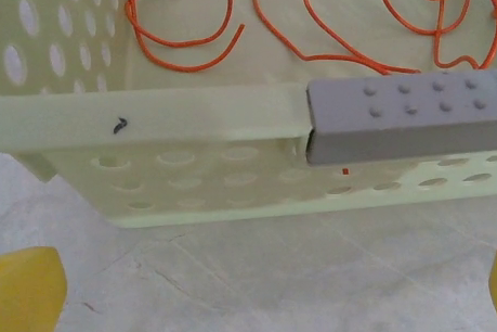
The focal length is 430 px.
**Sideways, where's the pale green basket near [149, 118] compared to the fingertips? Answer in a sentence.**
Measured left/right from the fingertips, the pale green basket near [149, 118] sits 2.2 centimetres left.

